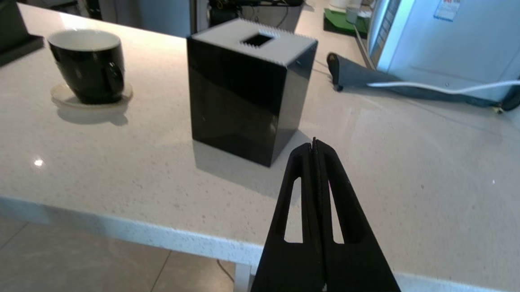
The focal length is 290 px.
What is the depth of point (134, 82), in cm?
52.1
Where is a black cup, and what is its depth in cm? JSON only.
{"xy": [87, 63], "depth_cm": 40.7}
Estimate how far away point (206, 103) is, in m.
0.381
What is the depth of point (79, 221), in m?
0.318
